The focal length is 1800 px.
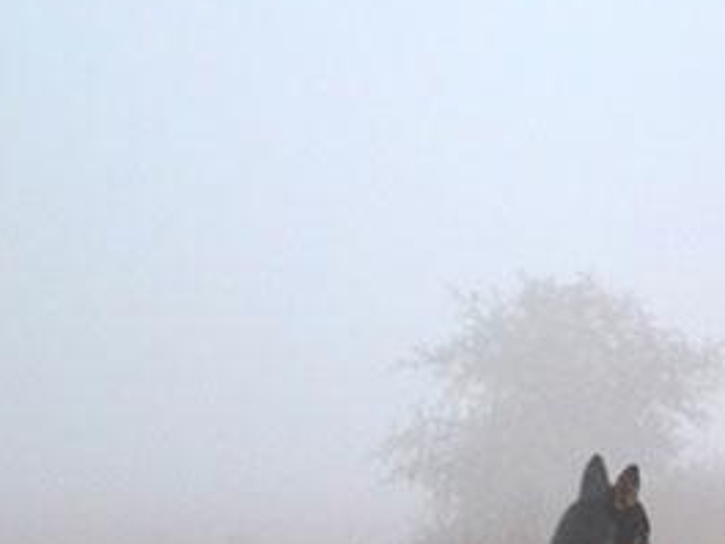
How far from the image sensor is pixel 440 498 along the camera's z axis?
29.8 meters

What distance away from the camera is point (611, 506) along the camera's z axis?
703 centimetres

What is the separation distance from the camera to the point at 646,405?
104 ft

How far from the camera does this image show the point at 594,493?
700 cm

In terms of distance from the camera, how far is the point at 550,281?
107 feet

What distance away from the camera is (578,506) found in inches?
273
